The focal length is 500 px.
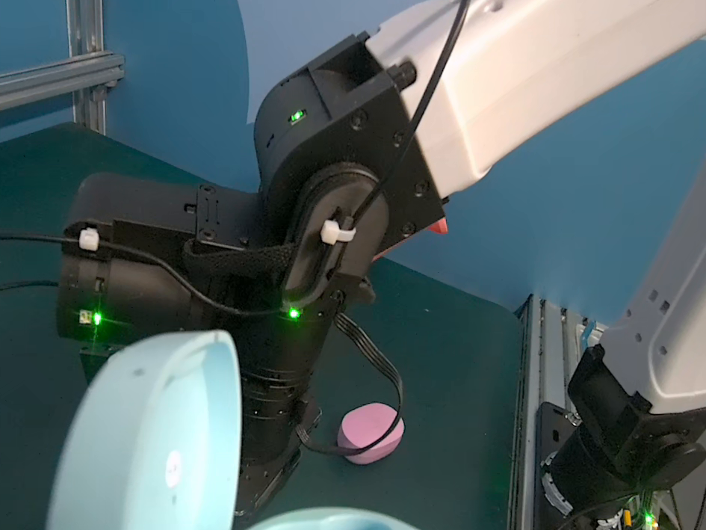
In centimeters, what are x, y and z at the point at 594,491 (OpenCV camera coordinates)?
(18.4, 16.5, 39.0)

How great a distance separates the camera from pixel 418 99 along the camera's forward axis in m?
0.183

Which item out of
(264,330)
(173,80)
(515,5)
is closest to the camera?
(515,5)

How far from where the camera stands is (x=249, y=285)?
0.211 m

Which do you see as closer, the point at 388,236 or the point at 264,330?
the point at 388,236

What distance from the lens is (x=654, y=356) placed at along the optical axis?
339 mm

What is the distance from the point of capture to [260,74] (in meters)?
0.644

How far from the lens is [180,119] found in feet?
2.296

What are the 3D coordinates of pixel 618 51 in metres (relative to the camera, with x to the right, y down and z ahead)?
(0.099, -0.074, 0.200)

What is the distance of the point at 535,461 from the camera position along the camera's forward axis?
45.0cm

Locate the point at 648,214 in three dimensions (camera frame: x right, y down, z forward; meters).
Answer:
(0.328, -0.050, 0.587)

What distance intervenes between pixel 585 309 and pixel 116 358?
0.658m

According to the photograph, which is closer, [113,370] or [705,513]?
[113,370]

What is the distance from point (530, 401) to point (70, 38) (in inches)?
27.89

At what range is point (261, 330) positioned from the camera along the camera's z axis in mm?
221

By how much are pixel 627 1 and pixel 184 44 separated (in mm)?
591

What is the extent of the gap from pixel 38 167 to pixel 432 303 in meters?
0.505

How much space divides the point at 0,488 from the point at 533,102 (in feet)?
1.219

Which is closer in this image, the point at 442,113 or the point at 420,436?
the point at 442,113

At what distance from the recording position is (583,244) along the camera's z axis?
620 mm

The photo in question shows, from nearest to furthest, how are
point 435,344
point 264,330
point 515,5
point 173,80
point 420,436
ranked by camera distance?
1. point 515,5
2. point 264,330
3. point 420,436
4. point 435,344
5. point 173,80

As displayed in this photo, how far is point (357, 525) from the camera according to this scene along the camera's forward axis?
0.288ft

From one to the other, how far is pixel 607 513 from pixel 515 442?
3.86 inches
